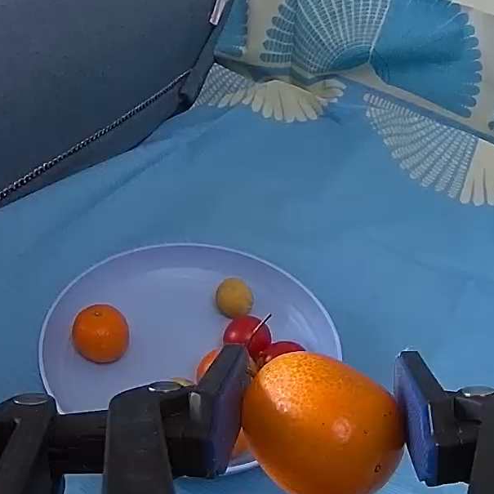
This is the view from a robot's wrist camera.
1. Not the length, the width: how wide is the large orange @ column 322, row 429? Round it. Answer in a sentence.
I'd put it at 3 cm.
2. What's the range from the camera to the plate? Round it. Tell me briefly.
43 cm, roughly.
